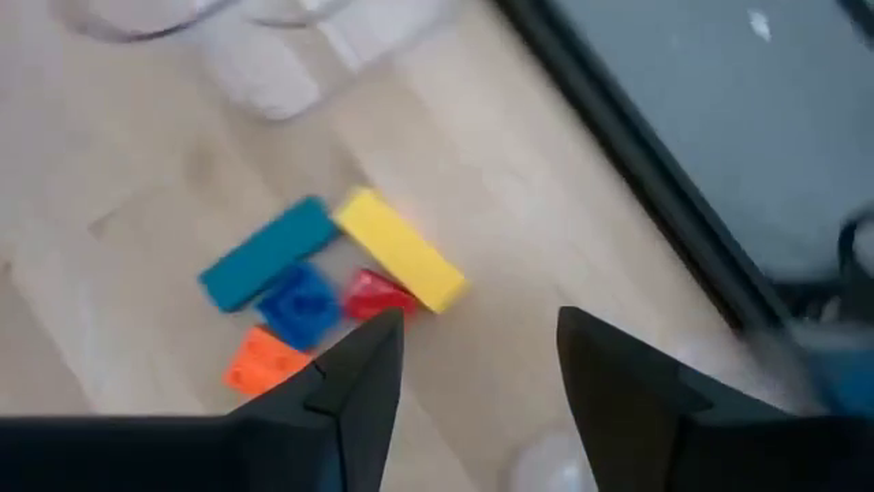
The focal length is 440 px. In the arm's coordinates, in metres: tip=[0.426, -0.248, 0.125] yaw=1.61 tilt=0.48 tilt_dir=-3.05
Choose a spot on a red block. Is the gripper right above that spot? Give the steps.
Red block: at (374, 294)
Spot straight below the gripper: (466, 312)
Gap right in the image ≈ -0.046 m
Gap up in the image ≈ 0.009 m
Image right, in the arm's axes = (cos(yaw), sin(yaw)) = (cos(1.61), sin(1.61)) = (-0.039, 0.999)
Image up, in the arm's axes = (-sin(yaw), cos(yaw)) = (-0.999, -0.039)
Move = gap right × image right + gap up × image up = -0.046 × (-0.039, 0.999) + 0.009 × (-0.999, -0.039) = (-0.007, -0.046) m
Target = tip + move = (0.426, -0.248) + (-0.007, -0.046) = (0.419, -0.294) m
Distance to move = √((-0.007)² + (-0.046)²) = 0.047 m
Lined up (within 0.02 m)? 0.047 ≥ 0.02, so no
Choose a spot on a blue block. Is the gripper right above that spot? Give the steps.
Blue block: at (302, 231)
Spot straight below the gripper: (466, 312)
Gap right in the image ≈ -0.082 m
Gap up in the image ≈ 0.040 m
Image right, in the arm's axes = (cos(yaw), sin(yaw)) = (cos(1.61), sin(1.61)) = (-0.039, 0.999)
Image up, in the arm's axes = (-sin(yaw), cos(yaw)) = (-0.999, -0.039)
Move = gap right × image right + gap up × image up = -0.082 × (-0.039, 0.999) + 0.040 × (-0.999, -0.039) = (-0.037, -0.083) m
Target = tip + move = (0.426, -0.248) + (-0.037, -0.083) = (0.389, -0.331) m
Distance to move = √((-0.037)² + (-0.083)²) = 0.091 m
Lined up (within 0.02 m)? 0.091 ≥ 0.02, so no
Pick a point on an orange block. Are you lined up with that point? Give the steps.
Orange block: at (268, 361)
Spot straight below the gripper: (466, 312)
Gap right in the image ≈ -0.096 m
Gap up in the image ≈ -0.023 m
Image right, in the arm's axes = (cos(yaw), sin(yaw)) = (cos(1.61), sin(1.61)) = (-0.039, 0.999)
Image up, in the arm's axes = (-sin(yaw), cos(yaw)) = (-0.999, -0.039)
Move = gap right × image right + gap up × image up = -0.096 × (-0.039, 0.999) + (-0.023) × (-0.999, -0.039) = (0.027, -0.095) m
Target = tip + move = (0.426, -0.248) + (0.027, -0.095) = (0.453, -0.343) m
Distance to move = √(0.027² + (-0.095)²) = 0.099 m
Lined up (within 0.02 m)? 0.099 ≥ 0.02, so no
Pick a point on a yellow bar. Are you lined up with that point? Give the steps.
Yellow bar: at (372, 223)
Spot straight below the gripper: (466, 312)
Gap right in the image ≈ -0.047 m
Gap up in the image ≈ 0.045 m
Image right, in the arm's axes = (cos(yaw), sin(yaw)) = (cos(1.61), sin(1.61)) = (-0.039, 0.999)
Image up, in the arm's axes = (-sin(yaw), cos(yaw)) = (-0.999, -0.039)
Move = gap right × image right + gap up × image up = -0.047 × (-0.039, 0.999) + 0.045 × (-0.999, -0.039) = (-0.043, -0.049) m
Target = tip + move = (0.426, -0.248) + (-0.043, -0.049) = (0.383, -0.297) m
Distance to move = √((-0.043)² + (-0.049)²) = 0.065 m
Lined up (within 0.02 m)? 0.065 ≥ 0.02, so no
